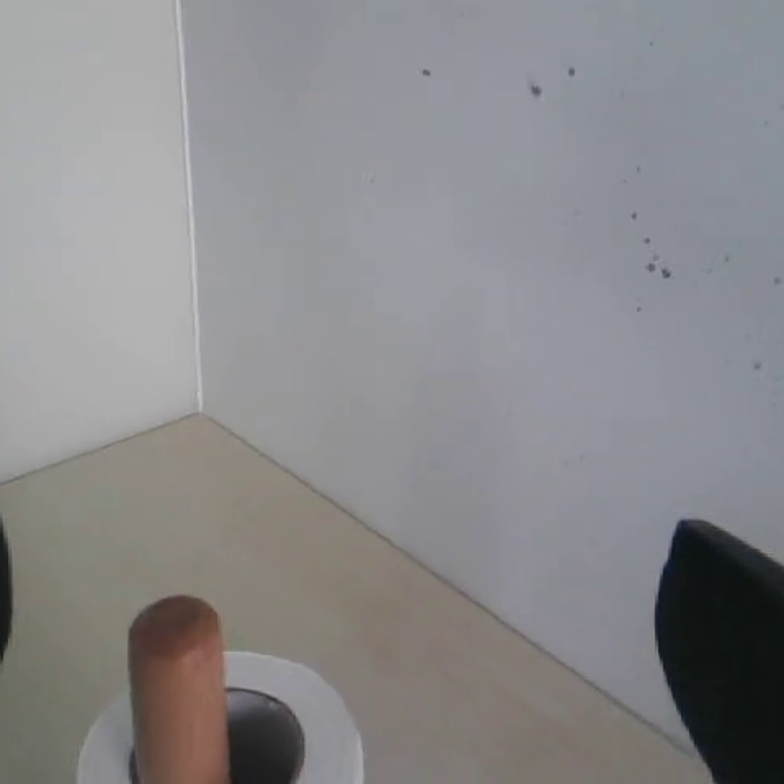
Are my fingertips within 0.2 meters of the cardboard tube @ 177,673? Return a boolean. True
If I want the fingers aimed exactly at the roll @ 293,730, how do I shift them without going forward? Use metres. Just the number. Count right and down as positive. (-0.015, +0.122)
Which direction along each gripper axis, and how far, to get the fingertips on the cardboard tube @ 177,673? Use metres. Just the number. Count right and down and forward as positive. (-0.042, +0.076, +0.065)
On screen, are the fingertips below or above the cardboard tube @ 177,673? Above
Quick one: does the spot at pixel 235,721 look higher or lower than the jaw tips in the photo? Lower
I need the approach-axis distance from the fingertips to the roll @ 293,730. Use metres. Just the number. 0.092
